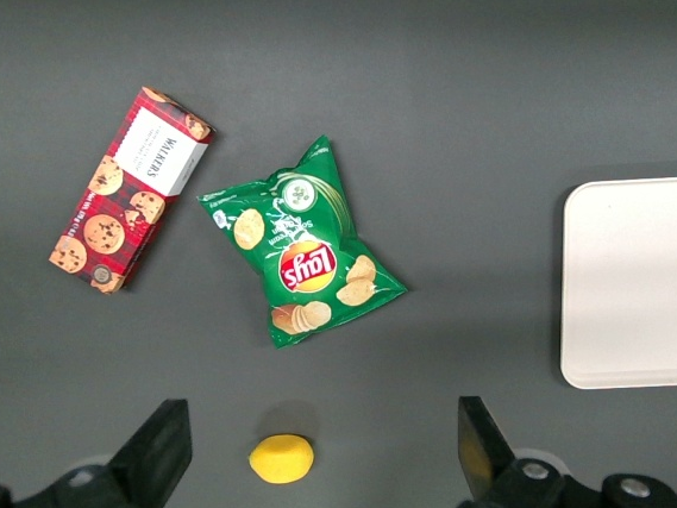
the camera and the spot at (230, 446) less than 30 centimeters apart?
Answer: no
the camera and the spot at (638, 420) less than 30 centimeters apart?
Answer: no
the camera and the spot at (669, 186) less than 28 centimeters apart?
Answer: no
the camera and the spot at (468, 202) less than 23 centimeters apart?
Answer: no
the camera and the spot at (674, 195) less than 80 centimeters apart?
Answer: yes
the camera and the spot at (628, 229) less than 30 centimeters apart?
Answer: no
